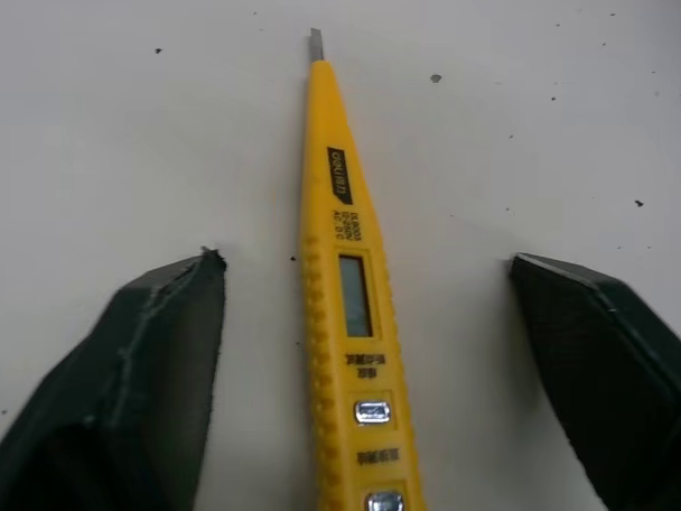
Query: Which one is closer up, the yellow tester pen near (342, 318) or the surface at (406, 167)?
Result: The yellow tester pen near (342, 318) is nearer.
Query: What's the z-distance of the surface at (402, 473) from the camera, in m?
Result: Roughly 0.076 metres from the viewpoint.
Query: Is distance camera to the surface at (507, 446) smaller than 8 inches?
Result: yes
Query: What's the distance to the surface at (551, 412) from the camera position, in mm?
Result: Around 90 millimetres.
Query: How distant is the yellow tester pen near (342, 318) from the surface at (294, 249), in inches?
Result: About 0.9 inches.
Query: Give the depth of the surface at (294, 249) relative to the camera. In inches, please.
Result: Depth: 4.0 inches.
